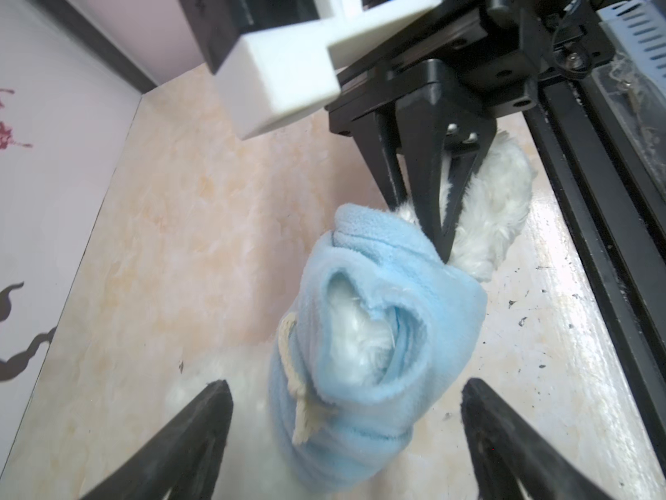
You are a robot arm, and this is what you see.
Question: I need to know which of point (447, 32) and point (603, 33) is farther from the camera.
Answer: point (603, 33)

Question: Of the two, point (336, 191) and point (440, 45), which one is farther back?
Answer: point (336, 191)

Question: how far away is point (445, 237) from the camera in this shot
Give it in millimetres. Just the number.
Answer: 142

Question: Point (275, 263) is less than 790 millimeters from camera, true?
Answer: yes

